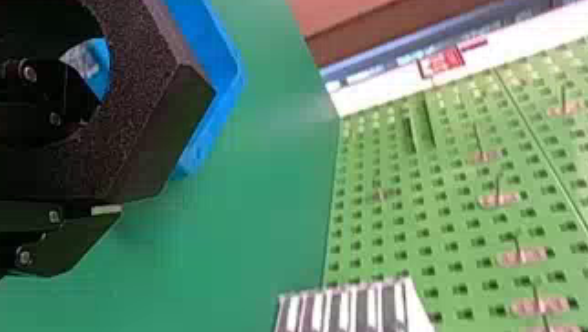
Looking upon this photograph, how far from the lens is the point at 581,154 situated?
0.838 metres

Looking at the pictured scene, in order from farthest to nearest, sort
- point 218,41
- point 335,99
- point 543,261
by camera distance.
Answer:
point 335,99
point 543,261
point 218,41

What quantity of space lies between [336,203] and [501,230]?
1.341 ft

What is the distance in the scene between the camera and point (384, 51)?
3.687 meters

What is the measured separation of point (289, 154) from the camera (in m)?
0.901

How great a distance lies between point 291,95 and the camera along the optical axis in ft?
3.342

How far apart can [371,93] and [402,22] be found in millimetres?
1268

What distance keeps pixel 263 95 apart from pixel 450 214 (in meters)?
0.477

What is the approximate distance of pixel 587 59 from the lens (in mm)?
1073

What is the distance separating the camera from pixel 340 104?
70.41 inches

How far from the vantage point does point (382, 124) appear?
1.270 m

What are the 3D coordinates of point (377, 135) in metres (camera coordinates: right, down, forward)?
(0.257, -0.094, 1.240)

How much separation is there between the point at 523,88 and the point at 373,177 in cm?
48.0

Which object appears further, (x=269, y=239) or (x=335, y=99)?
(x=335, y=99)

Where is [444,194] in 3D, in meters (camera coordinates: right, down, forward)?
(0.346, 0.065, 0.918)

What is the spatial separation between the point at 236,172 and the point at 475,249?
1.582 feet

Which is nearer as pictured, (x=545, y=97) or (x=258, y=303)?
(x=258, y=303)

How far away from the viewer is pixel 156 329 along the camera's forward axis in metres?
0.419

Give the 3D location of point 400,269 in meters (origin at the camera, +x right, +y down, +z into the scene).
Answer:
(0.217, 0.210, 0.807)

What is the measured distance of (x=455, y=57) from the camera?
1.640 metres

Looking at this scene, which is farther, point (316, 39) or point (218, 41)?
point (316, 39)

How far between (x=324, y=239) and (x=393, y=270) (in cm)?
19.5

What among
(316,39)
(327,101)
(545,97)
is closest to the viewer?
(545,97)
